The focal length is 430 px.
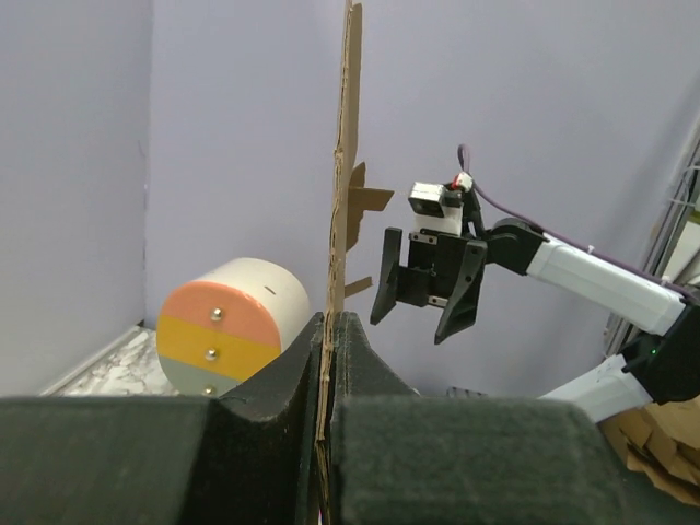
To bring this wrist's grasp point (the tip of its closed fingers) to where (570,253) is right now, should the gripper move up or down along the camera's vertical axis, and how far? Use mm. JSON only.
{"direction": "up", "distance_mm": 38}

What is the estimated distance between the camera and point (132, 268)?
0.944 meters

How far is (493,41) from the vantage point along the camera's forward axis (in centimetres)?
74.4

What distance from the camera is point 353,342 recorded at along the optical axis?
0.110 m

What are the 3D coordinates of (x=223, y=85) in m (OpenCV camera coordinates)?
(-0.256, -0.358, 0.836)

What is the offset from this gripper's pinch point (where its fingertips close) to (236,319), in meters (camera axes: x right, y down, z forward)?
(-0.182, 0.065, 0.541)

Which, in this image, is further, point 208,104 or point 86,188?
point 208,104

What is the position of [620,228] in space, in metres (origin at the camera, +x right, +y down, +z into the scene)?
(0.514, -0.078, 0.819)

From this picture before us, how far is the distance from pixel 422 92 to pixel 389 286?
1.450ft

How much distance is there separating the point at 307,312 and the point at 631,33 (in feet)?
2.435

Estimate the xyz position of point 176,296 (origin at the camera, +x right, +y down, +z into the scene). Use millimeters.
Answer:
(-293, 47, 705)

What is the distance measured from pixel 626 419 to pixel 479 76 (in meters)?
0.743

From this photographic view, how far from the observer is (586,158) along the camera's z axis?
30.95 inches

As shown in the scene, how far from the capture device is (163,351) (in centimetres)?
74.0

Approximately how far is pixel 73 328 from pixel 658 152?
1126 mm

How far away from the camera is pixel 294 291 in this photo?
2.604ft

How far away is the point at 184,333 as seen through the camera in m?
0.719

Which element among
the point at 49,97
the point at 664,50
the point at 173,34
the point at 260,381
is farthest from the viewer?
the point at 173,34

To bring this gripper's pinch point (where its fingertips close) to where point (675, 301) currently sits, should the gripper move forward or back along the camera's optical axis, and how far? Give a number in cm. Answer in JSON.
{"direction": "forward", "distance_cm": 35.2}

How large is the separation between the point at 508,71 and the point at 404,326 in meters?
0.538

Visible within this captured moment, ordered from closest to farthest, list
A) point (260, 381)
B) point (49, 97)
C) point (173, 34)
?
point (260, 381), point (49, 97), point (173, 34)

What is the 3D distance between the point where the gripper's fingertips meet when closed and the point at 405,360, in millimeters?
850

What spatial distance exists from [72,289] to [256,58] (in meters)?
0.547

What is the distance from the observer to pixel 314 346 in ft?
0.358

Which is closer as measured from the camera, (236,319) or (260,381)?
(260,381)

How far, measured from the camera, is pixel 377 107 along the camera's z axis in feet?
2.650

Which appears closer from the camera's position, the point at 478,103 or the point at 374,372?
the point at 374,372
